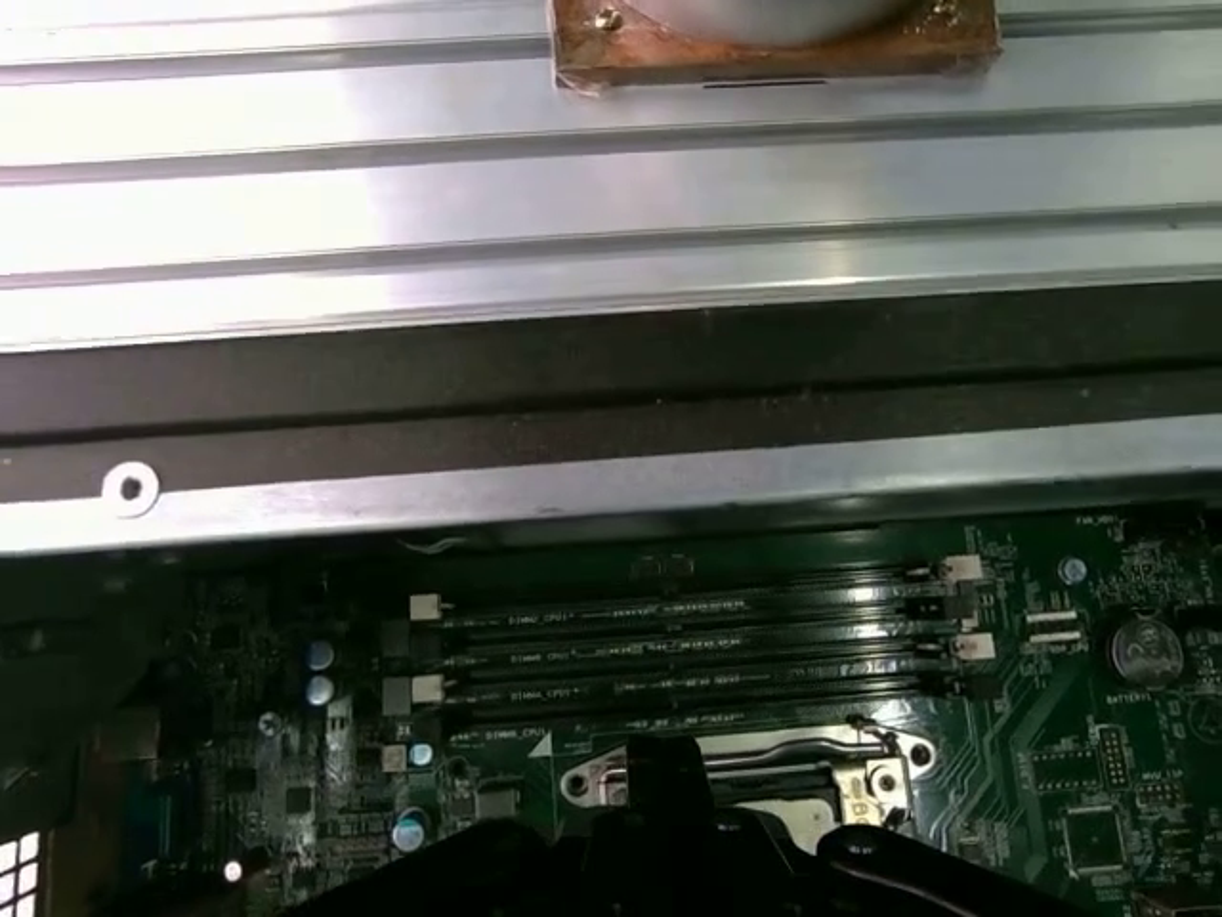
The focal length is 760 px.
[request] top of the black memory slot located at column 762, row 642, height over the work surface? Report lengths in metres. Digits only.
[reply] 0.028
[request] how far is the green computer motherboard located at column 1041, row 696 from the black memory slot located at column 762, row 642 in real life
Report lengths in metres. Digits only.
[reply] 0.081
